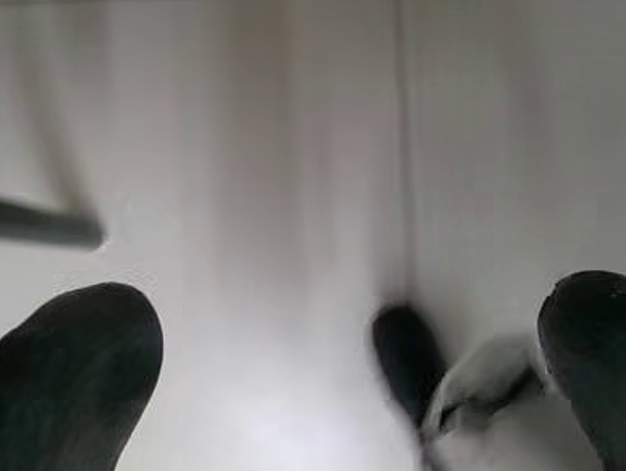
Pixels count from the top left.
pixel (225,303) distance from lens = 0.614 meters
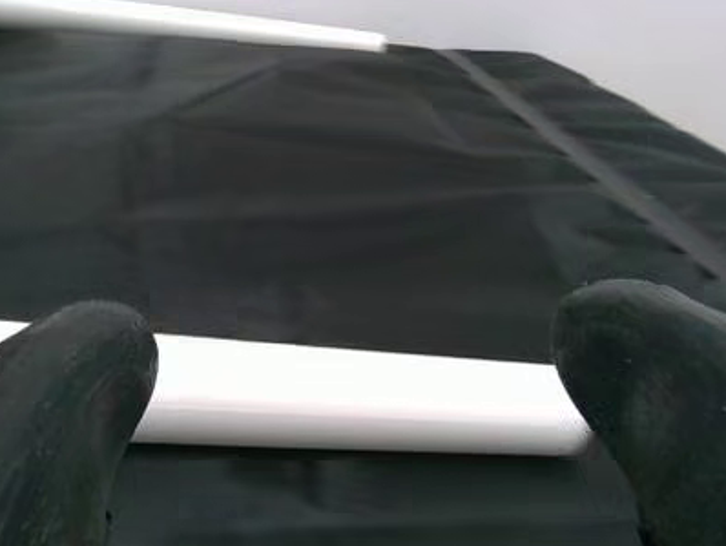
pixel (64,145) distance from lens = 0.350 meters
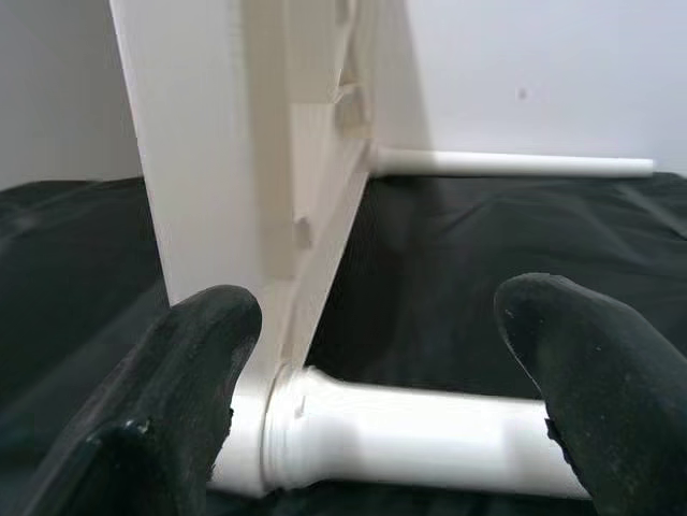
pixel (253,185) distance from lens = 0.137 meters
